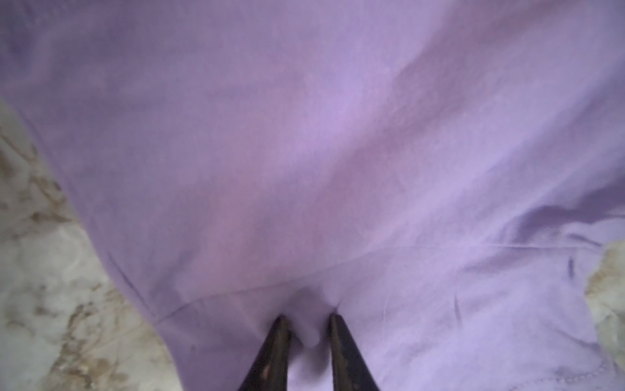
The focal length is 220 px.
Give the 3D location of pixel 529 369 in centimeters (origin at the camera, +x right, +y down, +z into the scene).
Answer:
(10.7, 7.5, 10.5)

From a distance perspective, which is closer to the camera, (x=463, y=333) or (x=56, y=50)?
(x=56, y=50)

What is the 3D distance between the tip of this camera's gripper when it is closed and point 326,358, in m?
0.02

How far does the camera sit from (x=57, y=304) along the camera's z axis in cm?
8.9

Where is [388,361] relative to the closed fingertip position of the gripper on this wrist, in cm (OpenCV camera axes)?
(3.7, 1.5, 0.5)

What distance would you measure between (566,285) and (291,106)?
13.3cm

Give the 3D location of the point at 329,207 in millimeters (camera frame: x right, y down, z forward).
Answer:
(8, 1, 86)

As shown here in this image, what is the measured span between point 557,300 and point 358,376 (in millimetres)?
101

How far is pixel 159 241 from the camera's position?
83 mm

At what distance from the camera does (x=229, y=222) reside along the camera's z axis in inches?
3.34

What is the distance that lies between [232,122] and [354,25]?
0.05 m

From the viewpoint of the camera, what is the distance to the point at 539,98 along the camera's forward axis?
0.260 ft

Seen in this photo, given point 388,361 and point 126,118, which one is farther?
point 388,361

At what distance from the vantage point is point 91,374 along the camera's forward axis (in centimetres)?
9.6

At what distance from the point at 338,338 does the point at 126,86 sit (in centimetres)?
10.9

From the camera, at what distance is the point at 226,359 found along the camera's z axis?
95 millimetres

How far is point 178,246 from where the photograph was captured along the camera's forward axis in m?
0.08

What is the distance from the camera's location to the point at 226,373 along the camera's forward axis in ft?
0.32

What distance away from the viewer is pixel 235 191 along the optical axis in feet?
0.27

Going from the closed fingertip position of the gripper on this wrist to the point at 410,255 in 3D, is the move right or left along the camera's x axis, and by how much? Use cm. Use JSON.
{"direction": "right", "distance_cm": 4.3}

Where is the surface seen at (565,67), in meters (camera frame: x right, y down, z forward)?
(0.091, -0.045, 0.078)

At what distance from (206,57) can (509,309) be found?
15.6cm

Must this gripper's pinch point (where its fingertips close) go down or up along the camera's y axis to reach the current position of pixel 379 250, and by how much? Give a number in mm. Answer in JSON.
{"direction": "up", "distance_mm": 33}

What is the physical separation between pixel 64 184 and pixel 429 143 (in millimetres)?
133
